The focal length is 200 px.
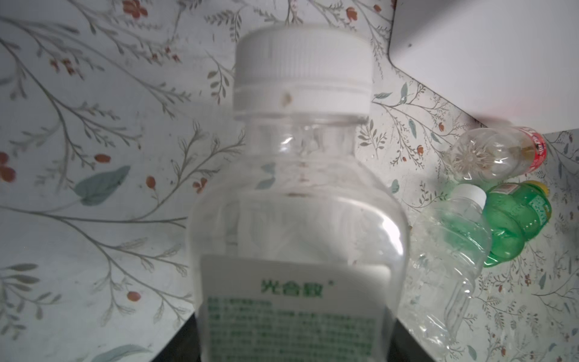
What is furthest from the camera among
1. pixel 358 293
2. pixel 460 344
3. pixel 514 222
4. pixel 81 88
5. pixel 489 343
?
pixel 489 343

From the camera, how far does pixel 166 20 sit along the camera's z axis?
0.153 metres

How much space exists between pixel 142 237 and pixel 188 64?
124 mm

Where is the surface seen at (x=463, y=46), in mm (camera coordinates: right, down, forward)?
(165, -119, 193)

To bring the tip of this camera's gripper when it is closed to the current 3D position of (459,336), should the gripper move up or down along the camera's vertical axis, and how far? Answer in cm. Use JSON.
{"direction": "down", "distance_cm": 13.2}

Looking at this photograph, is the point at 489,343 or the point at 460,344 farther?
the point at 489,343

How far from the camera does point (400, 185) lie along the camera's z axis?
234 millimetres

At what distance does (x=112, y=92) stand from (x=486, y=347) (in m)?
0.489

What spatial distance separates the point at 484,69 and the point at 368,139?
13.4 centimetres

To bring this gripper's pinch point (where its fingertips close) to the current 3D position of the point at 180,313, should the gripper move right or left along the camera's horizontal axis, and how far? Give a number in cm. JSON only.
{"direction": "left", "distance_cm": 7.7}

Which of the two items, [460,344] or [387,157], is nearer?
[387,157]

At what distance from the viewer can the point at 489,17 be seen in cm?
16.5

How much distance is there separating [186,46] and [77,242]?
0.480ft

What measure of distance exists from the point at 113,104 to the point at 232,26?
0.107m

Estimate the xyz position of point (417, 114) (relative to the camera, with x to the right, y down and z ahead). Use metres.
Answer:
(0.158, -0.077, 0.251)

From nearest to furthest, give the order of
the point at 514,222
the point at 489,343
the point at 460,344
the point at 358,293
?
the point at 358,293, the point at 514,222, the point at 460,344, the point at 489,343

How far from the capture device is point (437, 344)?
15.5 centimetres

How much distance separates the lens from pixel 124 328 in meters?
0.133

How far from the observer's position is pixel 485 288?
28.3cm

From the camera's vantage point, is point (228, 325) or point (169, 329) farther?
point (169, 329)

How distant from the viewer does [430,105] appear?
261 mm

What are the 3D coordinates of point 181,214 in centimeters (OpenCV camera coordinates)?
(-8.0, 2.3, 14.9)

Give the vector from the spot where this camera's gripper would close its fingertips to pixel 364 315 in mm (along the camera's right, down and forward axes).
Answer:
(22, -15, -36)

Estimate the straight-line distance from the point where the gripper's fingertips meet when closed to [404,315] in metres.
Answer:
0.124

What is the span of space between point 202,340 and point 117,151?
0.134 metres

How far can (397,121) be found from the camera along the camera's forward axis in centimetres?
23.8

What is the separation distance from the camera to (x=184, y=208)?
150 millimetres
